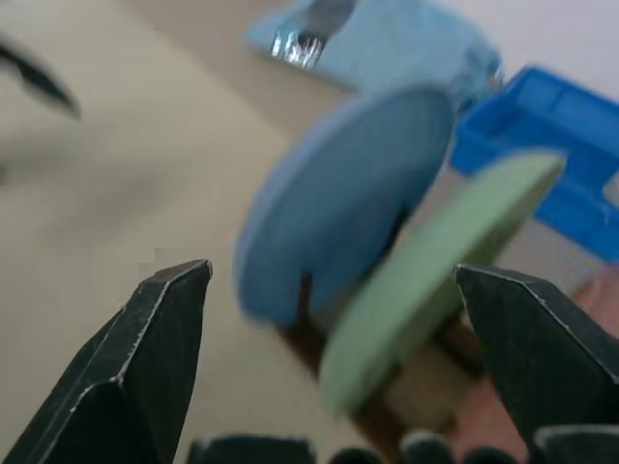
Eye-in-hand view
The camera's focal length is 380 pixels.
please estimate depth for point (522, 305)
approximately 7.5 cm

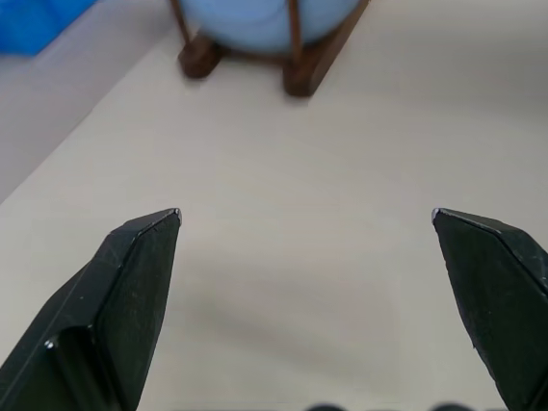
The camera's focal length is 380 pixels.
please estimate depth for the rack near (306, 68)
approximately 26.5 cm

